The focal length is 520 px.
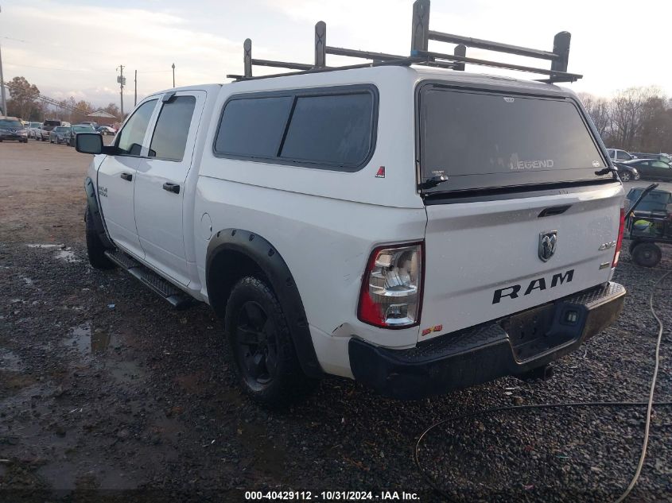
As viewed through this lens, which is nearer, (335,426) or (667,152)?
(335,426)

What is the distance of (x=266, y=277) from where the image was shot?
311cm

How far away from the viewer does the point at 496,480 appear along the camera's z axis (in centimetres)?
272

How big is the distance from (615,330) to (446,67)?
326cm

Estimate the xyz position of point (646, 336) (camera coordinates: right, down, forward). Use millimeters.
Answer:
(2809, 769, 4656)

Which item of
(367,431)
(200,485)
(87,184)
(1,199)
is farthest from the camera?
(1,199)

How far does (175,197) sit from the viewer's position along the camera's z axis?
12.8 ft

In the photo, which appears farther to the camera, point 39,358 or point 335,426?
point 39,358

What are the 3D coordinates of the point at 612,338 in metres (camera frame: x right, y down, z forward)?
(2.47, 0.77, 4.60)

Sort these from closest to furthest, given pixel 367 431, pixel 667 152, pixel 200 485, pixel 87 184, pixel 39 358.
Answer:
pixel 200 485
pixel 367 431
pixel 39 358
pixel 87 184
pixel 667 152

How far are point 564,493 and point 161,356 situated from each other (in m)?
2.94

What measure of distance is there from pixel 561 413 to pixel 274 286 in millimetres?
2068

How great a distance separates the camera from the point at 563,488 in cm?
267

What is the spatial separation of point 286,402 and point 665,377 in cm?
287

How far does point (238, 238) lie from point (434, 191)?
1285mm

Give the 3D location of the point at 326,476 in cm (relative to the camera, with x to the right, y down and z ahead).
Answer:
(-5, 119, 272)

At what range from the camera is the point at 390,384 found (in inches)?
94.7

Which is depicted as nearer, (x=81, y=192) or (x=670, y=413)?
(x=670, y=413)

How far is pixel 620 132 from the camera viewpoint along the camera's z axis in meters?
51.5

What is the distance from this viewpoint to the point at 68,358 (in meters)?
3.94

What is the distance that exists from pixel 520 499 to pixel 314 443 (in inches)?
44.6

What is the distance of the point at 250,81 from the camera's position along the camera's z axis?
141 inches

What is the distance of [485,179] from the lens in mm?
2664
